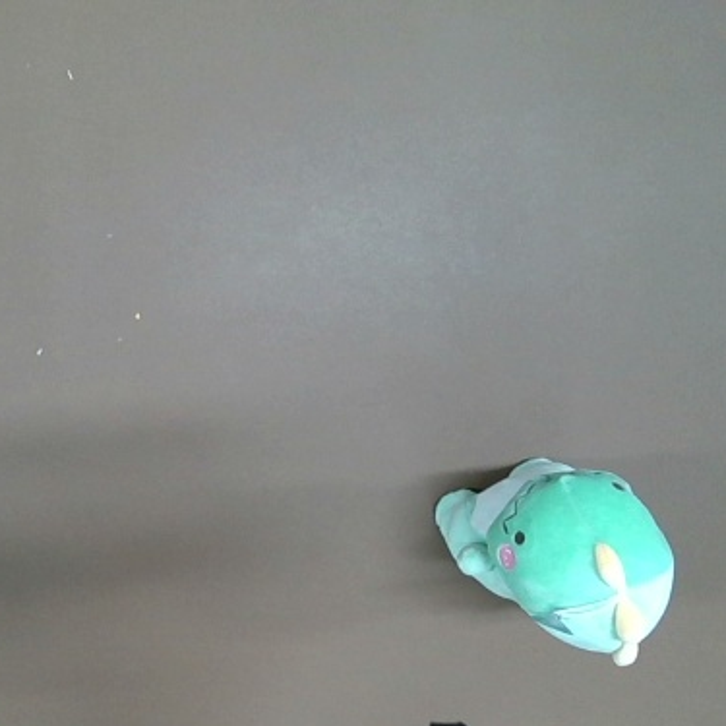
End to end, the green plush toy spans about 145mm.
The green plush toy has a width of 97mm.
